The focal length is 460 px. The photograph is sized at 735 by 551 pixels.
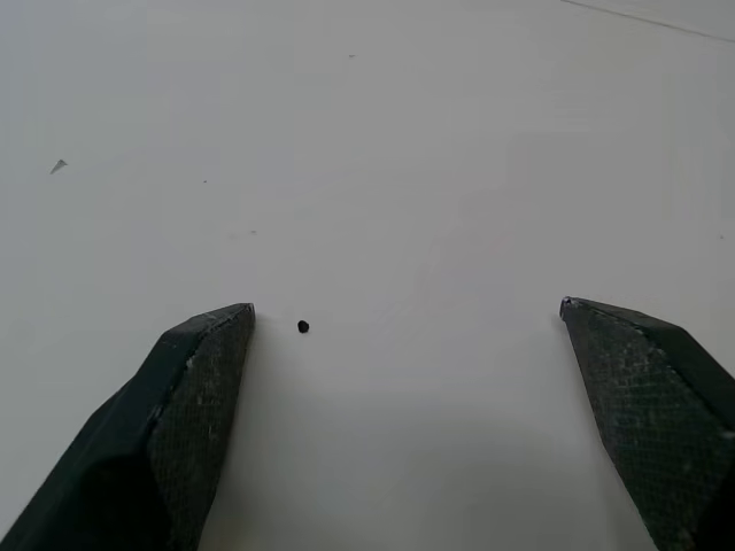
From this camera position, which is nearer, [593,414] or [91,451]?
[91,451]

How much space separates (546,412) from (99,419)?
8.2cm

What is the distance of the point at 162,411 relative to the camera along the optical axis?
61 mm

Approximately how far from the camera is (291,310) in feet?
0.355

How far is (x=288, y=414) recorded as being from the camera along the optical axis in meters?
0.095

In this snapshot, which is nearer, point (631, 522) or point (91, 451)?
point (91, 451)

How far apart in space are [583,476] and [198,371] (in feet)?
0.245

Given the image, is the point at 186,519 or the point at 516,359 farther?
the point at 516,359

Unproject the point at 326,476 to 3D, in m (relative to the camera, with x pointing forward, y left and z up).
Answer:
(0.088, 0.007, -0.039)

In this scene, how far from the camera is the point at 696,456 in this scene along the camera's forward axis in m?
0.061

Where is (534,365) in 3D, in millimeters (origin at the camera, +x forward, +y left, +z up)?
(100, -39, -20)

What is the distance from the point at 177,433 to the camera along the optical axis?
65 mm

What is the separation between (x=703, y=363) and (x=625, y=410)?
1.5 cm

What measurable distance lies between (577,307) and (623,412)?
0.90 inches

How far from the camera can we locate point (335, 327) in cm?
10.6

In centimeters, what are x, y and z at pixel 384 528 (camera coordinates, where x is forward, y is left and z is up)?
(8.3, -0.4, -4.7)

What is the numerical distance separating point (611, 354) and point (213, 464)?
0.240 ft

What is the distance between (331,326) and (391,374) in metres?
0.018

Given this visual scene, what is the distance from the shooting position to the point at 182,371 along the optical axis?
6.7 centimetres

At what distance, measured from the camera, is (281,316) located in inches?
4.23

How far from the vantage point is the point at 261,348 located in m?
0.103
